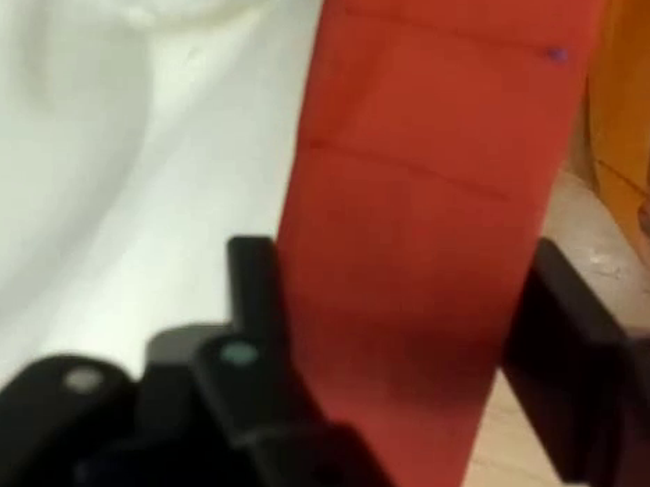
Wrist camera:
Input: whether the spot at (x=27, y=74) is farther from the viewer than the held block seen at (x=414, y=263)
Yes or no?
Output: Yes
